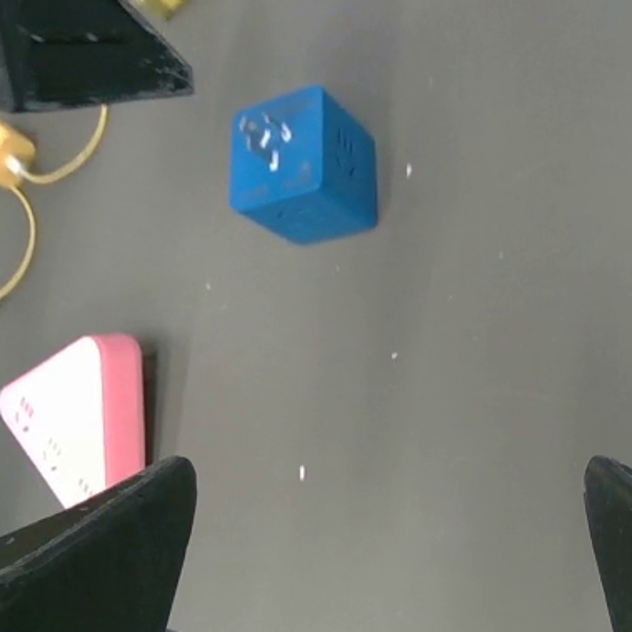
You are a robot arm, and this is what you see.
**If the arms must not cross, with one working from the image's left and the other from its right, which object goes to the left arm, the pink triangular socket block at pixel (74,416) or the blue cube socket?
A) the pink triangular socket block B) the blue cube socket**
A

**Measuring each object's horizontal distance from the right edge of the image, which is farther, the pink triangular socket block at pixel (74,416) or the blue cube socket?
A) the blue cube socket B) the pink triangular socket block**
B

